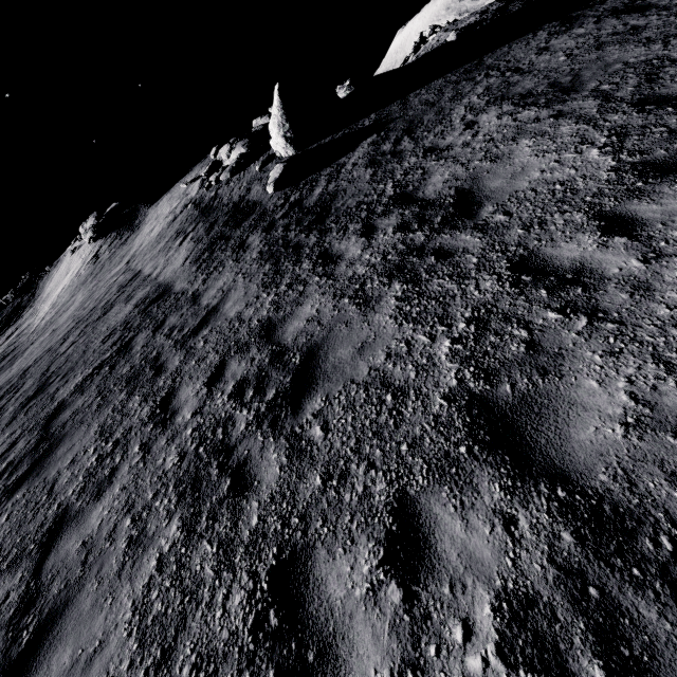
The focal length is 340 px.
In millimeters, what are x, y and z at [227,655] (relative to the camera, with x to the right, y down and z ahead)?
(-830, 2380, 2543)

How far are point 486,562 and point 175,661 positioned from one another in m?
2.56

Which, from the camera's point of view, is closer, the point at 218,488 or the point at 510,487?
the point at 510,487

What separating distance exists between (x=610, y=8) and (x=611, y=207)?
9.95m

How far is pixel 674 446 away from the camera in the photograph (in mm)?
2197

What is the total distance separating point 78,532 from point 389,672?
438cm

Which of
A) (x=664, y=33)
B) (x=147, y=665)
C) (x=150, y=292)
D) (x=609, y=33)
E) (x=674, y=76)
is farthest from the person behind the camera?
(x=150, y=292)

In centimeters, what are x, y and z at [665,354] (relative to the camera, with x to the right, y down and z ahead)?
(254, 13, 262)

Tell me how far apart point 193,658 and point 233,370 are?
3.54 meters

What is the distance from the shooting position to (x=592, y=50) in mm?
8000

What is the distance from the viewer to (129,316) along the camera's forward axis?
34.4ft

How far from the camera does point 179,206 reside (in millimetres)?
18219

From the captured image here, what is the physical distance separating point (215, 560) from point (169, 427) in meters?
2.55

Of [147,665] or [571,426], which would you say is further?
[147,665]

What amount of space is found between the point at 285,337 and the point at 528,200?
168 inches

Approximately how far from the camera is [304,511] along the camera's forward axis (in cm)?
311

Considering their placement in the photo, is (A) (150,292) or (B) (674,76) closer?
(B) (674,76)

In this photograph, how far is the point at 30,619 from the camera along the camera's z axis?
3.71m

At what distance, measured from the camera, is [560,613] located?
74.9 inches

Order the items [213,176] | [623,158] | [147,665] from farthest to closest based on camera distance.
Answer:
1. [213,176]
2. [623,158]
3. [147,665]

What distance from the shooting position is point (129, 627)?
121 inches

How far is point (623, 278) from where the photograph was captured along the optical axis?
10.9ft

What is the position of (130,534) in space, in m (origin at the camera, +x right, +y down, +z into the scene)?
(-2.41, 2.27, 3.92)
